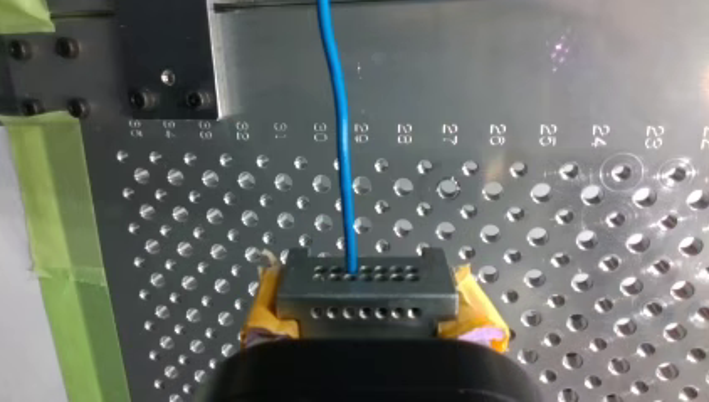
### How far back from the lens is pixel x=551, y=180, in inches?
Depth: 8.5 inches.

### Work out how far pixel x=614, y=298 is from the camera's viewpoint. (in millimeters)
Estimated at 223 millimeters.

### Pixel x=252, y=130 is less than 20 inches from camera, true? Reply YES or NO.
YES.

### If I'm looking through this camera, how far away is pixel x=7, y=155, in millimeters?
290 millimeters from the camera.

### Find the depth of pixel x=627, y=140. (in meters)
0.204 meters from the camera.

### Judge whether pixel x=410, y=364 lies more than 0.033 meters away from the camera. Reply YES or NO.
YES.

